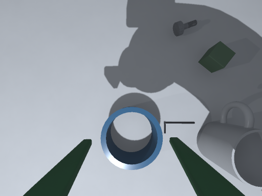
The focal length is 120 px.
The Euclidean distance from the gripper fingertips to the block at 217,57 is 203 mm.
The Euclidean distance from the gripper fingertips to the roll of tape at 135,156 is 112 mm.
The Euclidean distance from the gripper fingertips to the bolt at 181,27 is 217 mm.
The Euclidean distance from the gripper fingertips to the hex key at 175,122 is 145 mm.
